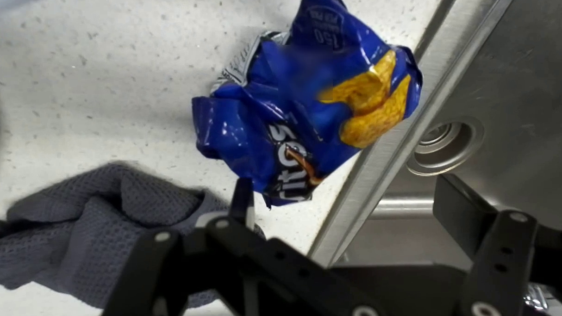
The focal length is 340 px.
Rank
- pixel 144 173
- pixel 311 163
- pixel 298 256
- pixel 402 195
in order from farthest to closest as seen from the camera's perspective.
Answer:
1. pixel 402 195
2. pixel 144 173
3. pixel 311 163
4. pixel 298 256

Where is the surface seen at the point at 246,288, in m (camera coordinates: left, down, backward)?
(0.010, 0.038, -0.098)

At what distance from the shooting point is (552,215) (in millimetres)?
493

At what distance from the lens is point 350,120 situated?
0.475 ft

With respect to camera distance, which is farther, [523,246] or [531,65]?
[531,65]

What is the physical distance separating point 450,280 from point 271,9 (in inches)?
5.92

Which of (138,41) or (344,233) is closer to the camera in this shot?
(138,41)

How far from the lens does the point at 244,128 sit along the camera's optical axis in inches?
6.23

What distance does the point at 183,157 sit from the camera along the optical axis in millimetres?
243

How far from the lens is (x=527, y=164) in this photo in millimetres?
490

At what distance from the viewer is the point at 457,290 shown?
8.8 cm

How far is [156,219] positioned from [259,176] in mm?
117

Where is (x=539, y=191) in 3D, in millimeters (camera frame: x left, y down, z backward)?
(-379, 49, -501)

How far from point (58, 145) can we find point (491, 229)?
240 mm

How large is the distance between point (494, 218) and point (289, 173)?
0.282 ft

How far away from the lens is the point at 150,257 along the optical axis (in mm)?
99

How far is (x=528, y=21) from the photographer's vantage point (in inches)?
13.38

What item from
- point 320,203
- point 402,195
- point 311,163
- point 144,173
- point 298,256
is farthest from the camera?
point 402,195

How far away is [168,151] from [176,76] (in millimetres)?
61

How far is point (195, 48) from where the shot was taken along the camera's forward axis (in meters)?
0.187

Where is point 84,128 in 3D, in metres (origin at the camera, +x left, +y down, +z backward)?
(0.124, -0.019, -0.213)

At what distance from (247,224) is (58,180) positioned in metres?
0.183
